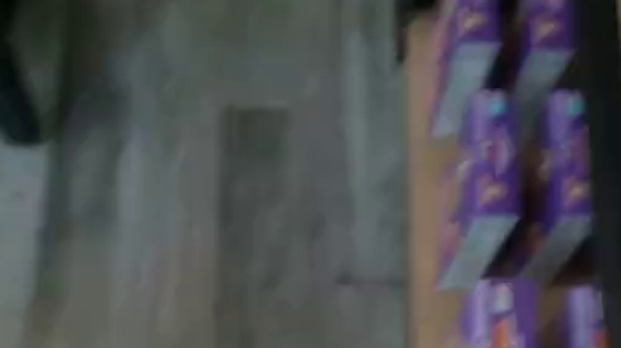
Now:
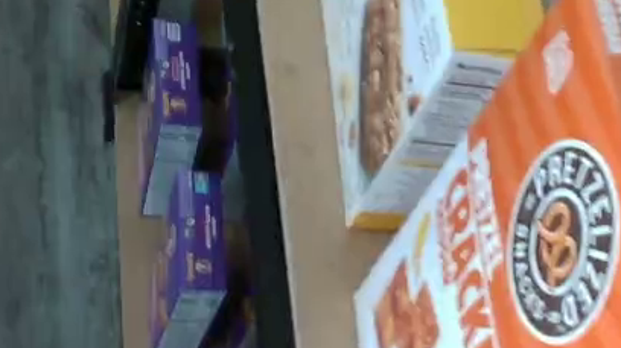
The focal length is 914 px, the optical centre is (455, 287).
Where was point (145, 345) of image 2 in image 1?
[434, 268]
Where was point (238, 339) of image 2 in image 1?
[520, 265]
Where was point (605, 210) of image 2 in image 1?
out of view
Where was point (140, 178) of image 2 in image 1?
[430, 101]
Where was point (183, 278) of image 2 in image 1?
[477, 204]
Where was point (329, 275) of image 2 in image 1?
out of view
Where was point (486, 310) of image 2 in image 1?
out of view
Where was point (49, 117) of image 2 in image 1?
[345, 41]
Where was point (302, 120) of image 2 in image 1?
out of view
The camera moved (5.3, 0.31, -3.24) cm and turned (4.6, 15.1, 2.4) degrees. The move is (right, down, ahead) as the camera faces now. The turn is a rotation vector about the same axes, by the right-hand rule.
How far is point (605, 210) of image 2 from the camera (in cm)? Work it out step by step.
Match in image 1: out of view, so can't triangulate
Estimated depth ≈ 23.6 cm
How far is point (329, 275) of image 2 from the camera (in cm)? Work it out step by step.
Match in image 1: out of view, so can't triangulate
Estimated depth ≈ 42.8 cm
